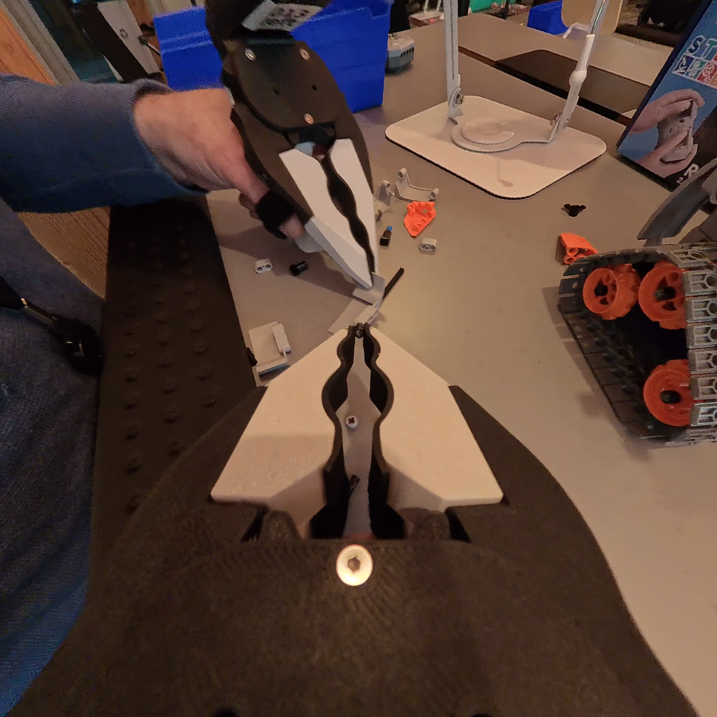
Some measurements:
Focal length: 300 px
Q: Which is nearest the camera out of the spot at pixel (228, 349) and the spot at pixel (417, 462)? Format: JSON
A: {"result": "spot at pixel (417, 462)"}
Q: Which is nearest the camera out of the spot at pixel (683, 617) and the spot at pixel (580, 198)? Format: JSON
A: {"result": "spot at pixel (683, 617)"}
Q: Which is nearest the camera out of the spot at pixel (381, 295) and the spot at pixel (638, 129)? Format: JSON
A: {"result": "spot at pixel (381, 295)"}
